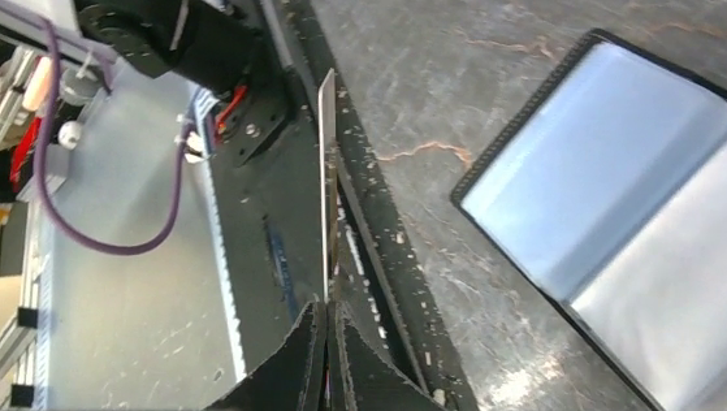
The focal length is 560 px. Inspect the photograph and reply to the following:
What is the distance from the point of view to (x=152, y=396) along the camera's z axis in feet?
1.456

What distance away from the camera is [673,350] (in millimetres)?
198

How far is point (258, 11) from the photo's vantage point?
509mm

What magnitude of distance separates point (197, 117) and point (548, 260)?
393 millimetres

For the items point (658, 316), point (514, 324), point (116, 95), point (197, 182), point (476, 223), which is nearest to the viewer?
point (658, 316)

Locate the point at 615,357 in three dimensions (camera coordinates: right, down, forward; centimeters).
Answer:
(9.4, 5.7, 21.1)

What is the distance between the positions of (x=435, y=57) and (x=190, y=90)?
313 millimetres

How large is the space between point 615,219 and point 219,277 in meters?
0.297

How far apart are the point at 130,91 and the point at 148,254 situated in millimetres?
265

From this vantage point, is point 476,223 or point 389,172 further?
point 389,172

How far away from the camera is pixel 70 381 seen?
22.54 inches

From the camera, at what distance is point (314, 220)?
369mm

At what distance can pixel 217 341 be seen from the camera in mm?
403

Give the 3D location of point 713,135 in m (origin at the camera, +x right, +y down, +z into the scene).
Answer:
(0.128, -0.025, 0.215)

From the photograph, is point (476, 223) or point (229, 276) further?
point (229, 276)

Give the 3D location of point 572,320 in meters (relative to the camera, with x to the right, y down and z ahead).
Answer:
(0.085, 0.047, 0.230)

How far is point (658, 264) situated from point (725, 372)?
4.3 centimetres

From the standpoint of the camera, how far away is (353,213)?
1.159ft

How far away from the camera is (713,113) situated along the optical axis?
217mm

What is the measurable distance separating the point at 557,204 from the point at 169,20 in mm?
299

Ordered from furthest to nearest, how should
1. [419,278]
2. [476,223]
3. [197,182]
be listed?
[197,182] > [419,278] > [476,223]

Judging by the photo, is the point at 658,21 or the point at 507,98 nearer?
the point at 658,21

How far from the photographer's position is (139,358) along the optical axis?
48.1 centimetres
